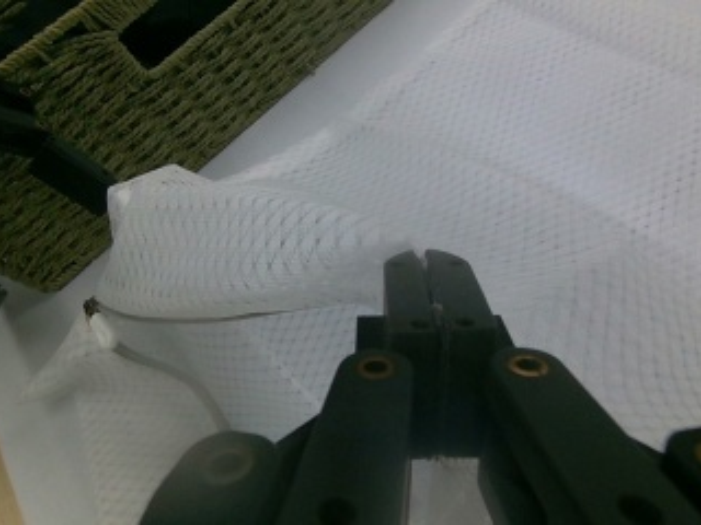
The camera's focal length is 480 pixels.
### Is the spot at (421,141) less than 0.61 m out from the lens?
Options: No | Yes
Yes

### Is the spot at (590,57) less than 0.6 m out from the lens?
Options: Yes | No
Yes

### Is the spot at (53,283) less than 0.2 m out from the lens?
Options: Yes | No
No

### Is the spot at (40,300) less than 0.57 m out from the lens?
Options: Yes | No
Yes

### Is the spot at (483,86) less than 0.2 m out from the lens?
Options: Yes | No
No

